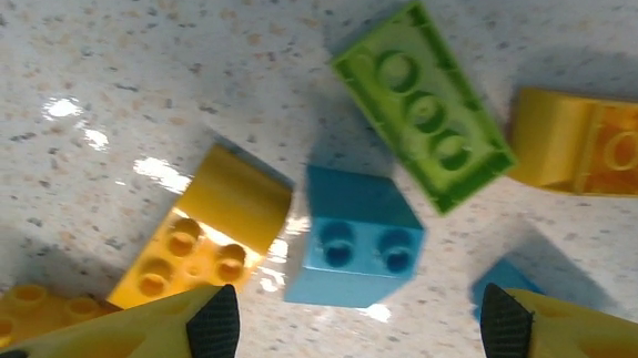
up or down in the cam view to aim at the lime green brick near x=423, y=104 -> up
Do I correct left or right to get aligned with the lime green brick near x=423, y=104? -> right
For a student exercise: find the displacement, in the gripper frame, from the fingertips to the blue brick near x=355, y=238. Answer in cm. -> left: 0.2 cm / up: 0.1 cm / forward: 2.3 cm
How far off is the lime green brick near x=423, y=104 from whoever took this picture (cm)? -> 13.6 cm
